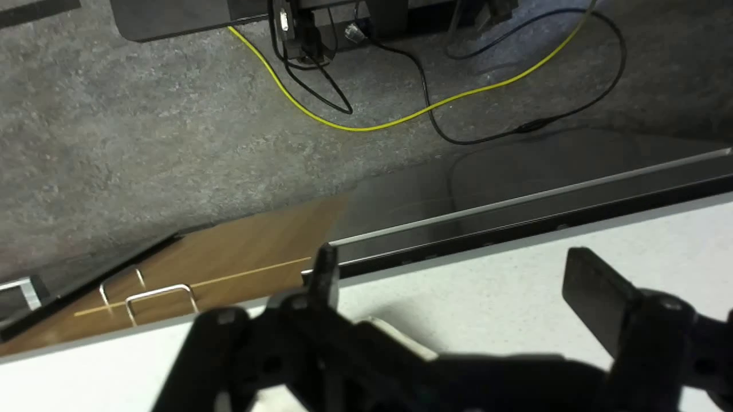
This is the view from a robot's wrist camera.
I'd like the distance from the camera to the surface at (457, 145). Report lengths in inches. Roughly 50.8 inches.
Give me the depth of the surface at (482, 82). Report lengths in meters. Around 1.249 meters.
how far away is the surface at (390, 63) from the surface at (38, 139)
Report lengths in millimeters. Around 1185 millimeters.
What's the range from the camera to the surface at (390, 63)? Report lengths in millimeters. About 1265 millimeters from the camera.
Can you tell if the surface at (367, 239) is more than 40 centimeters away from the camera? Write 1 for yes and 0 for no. 1
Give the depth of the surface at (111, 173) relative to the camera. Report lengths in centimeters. The camera is 139.8 centimeters from the surface at (111, 173).
